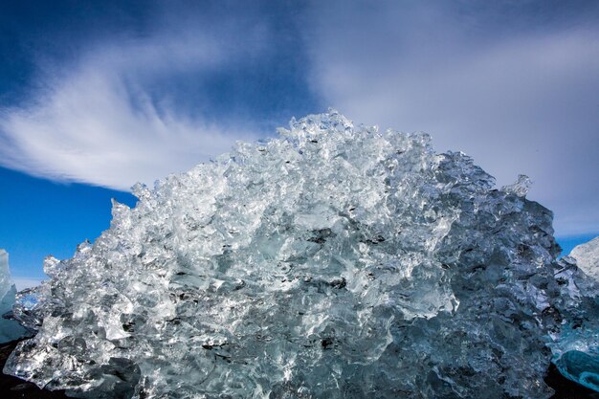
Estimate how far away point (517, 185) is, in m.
4.477
